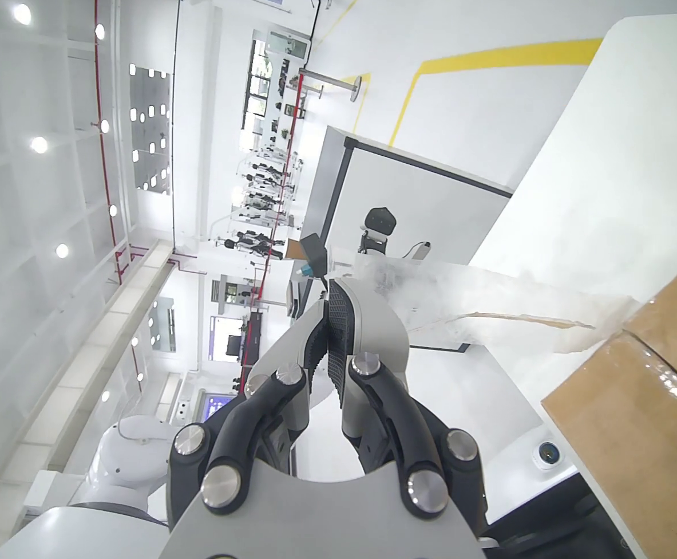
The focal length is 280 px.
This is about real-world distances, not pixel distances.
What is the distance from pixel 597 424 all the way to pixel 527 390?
250mm

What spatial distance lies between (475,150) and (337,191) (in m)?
1.150

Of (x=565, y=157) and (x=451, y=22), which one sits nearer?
(x=565, y=157)

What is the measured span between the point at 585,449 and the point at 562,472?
0.501m

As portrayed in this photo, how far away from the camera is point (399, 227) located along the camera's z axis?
0.878 m

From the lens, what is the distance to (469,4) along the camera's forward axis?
5.657ft

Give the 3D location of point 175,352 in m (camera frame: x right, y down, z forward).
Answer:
(-3.855, 1.783, 6.282)

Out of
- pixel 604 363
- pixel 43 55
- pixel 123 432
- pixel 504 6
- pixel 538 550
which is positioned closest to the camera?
pixel 604 363

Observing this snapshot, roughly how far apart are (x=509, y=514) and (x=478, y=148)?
5.170 feet

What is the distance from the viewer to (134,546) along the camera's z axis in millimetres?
278

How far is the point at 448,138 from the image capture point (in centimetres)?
175.2

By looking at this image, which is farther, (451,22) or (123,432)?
(451,22)

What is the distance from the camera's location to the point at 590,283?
419 millimetres

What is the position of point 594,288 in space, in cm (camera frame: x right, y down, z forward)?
(38.3, 1.6, 41.2)

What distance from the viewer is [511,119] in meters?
1.318

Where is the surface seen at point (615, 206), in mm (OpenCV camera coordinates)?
(407, -106, 397)

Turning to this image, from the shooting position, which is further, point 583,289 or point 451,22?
point 451,22

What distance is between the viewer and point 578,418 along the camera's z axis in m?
0.263

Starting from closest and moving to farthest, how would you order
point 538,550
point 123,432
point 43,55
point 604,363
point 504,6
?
point 604,363 → point 123,432 → point 538,550 → point 504,6 → point 43,55

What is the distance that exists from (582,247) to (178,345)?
7326 mm

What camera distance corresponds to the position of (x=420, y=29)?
230.8 cm

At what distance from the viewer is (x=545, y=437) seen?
64.2cm

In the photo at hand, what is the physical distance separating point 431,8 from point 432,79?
0.765 metres
